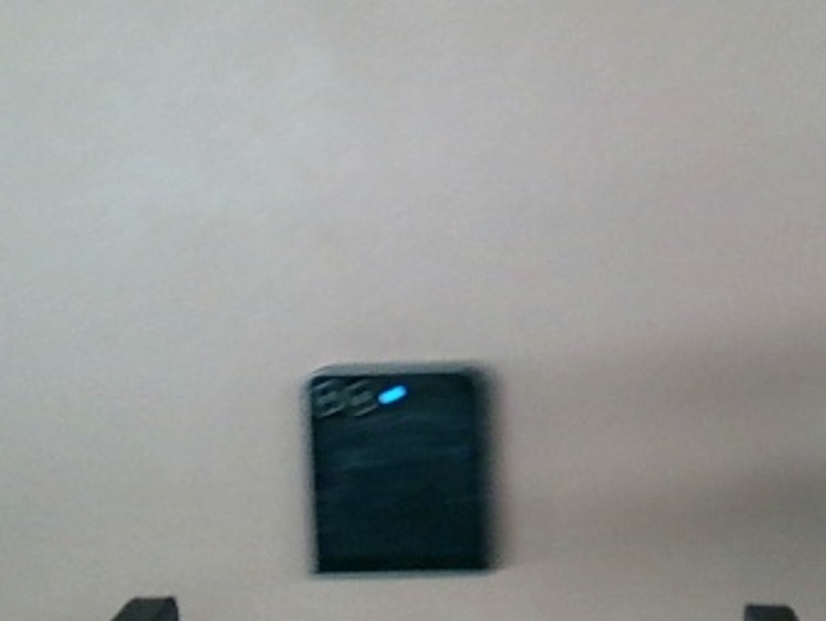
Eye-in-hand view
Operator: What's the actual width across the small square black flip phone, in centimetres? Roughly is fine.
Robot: 7
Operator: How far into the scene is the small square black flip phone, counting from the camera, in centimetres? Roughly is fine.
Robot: 38
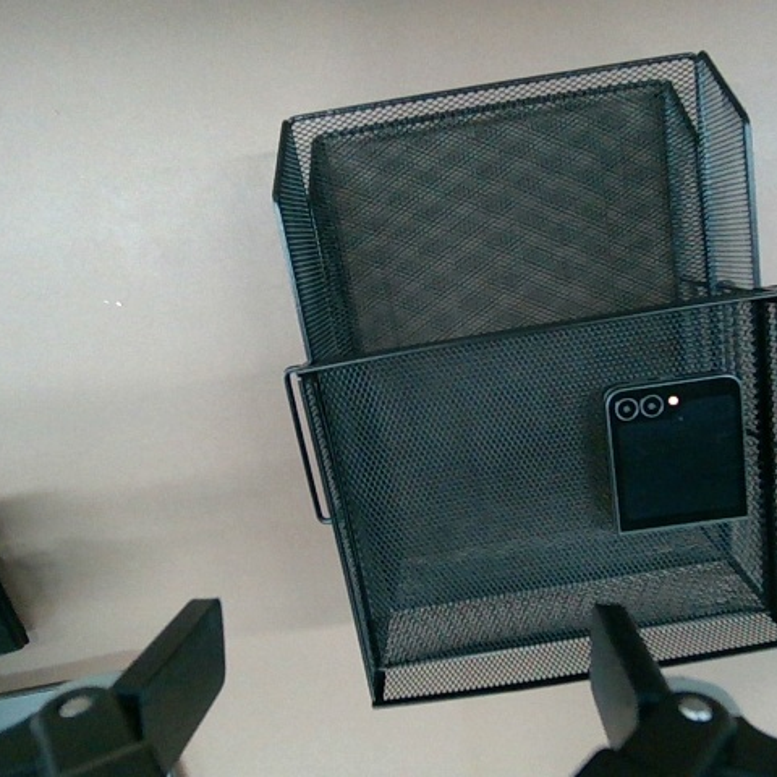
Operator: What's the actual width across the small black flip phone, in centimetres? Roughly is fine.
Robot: 7
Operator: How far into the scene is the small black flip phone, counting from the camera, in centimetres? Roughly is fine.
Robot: 33
